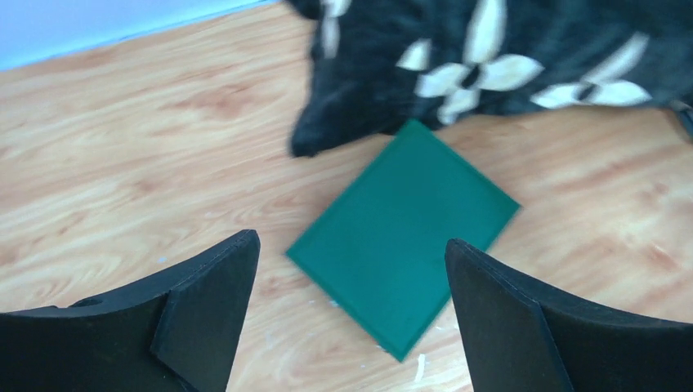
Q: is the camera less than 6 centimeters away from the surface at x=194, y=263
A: no
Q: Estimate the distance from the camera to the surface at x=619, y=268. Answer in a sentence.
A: In camera coordinates, the surface at x=619, y=268 has a depth of 49.7 centimeters.
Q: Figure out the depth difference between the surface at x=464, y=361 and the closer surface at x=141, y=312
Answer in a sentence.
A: The surface at x=464, y=361 is farther from the camera than the surface at x=141, y=312 by 38.3 centimeters.
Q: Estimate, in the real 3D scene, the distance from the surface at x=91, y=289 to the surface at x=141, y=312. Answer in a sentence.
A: Measured in 3D, the distance from the surface at x=91, y=289 to the surface at x=141, y=312 is 48.5 centimeters.
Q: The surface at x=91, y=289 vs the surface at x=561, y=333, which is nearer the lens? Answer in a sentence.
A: Checking the surface at x=91, y=289 against the surface at x=561, y=333, the one with less depth is the surface at x=561, y=333.
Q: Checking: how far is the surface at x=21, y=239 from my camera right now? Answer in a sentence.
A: The surface at x=21, y=239 appears at a camera distance of 45.5 centimeters.
